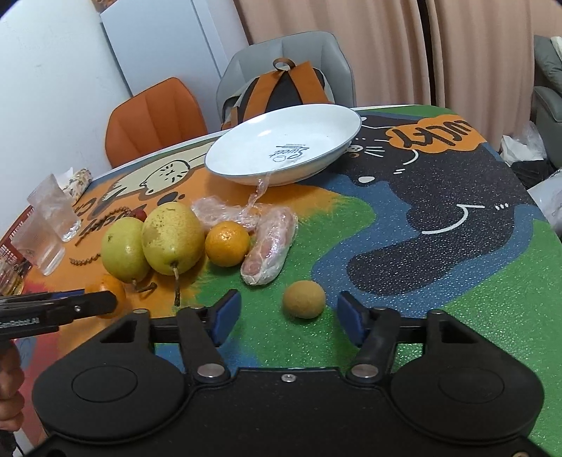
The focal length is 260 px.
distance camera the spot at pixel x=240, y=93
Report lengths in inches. 30.0in
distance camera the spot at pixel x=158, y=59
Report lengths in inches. 34.9in
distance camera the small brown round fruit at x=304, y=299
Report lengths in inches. 6.4in
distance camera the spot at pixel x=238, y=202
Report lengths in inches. 11.7in
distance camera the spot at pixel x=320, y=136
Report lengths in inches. 13.9in
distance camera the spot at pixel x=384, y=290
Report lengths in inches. 6.8in
